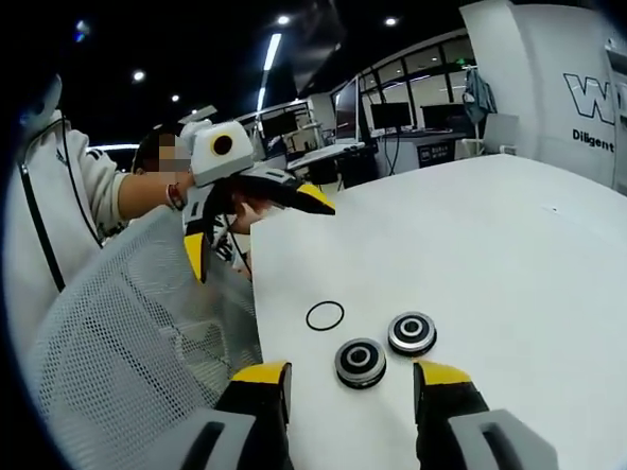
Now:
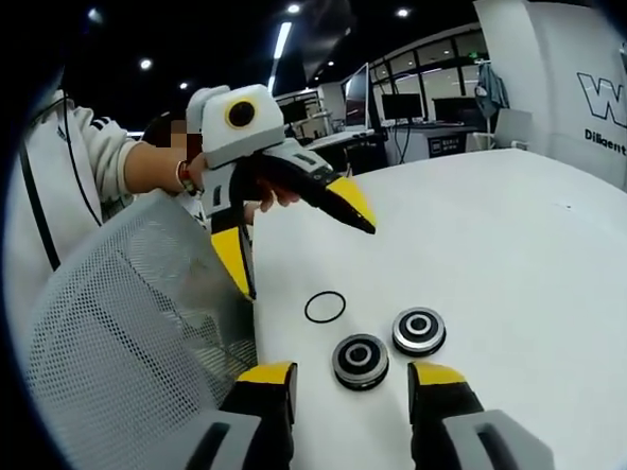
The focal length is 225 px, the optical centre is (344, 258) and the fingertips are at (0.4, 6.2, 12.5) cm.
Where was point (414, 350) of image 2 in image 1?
[408, 350]
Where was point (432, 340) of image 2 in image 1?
[424, 340]
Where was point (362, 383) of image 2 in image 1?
[362, 382]
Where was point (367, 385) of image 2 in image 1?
[367, 384]
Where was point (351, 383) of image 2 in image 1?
[353, 382]
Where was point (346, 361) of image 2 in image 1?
[347, 362]
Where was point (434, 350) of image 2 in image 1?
[426, 350]
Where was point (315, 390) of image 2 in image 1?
[318, 391]
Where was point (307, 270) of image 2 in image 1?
[305, 281]
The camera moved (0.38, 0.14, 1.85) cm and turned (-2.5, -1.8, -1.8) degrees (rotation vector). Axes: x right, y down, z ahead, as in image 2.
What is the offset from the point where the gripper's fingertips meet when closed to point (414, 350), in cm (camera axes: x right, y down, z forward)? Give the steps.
In image 1: (408, 350)
Lens distortion: small
With the camera's turn undone = (408, 350) rotated by (2.5, 1.8, 1.8) degrees = (412, 342)
Shift in y = 342 - 350 = -8 px, too small to triangulate
Depth ≈ 15.2 cm
Right of the camera ≈ 5.2 cm
Down from the camera ≈ 6.9 cm
Offset = (right, down, depth) - fingertips = (5.2, 6.9, 15.2) - (0.4, 6.2, 12.5) = (4.8, 0.7, 2.7) cm
Between the fingers? no
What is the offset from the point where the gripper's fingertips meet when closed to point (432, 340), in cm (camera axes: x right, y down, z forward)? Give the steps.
In image 1: (424, 340)
Lens distortion: too large to triangulate
Depth ≈ 15.1 cm
Right of the camera ≈ 6.5 cm
Down from the camera ≈ 6.1 cm
Offset = (right, down, depth) - fingertips = (6.5, 6.1, 15.1) - (0.4, 6.2, 12.5) = (6.1, -0.1, 2.6) cm
Between the fingers? no
